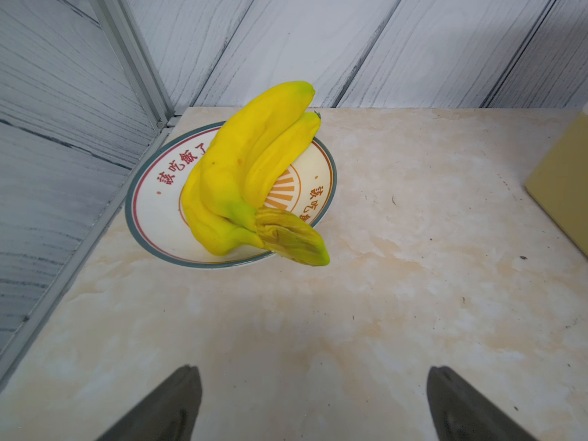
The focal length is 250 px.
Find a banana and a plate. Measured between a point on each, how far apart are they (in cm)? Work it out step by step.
Banana: at (288, 146), depth ≈ 24.5 cm
Plate: at (301, 193), depth ≈ 24.7 cm
Offset in the image plane ≈ 4.6 cm
Depth offset = 24.7 − 24.5 = 0.2 cm
Straight-line distance = √(offset in the image plane² + depth offset²) = √(4.6² + 0.2²) = 4.6 cm
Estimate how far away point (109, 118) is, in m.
0.32
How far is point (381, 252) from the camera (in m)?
0.22
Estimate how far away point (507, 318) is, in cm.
18.2
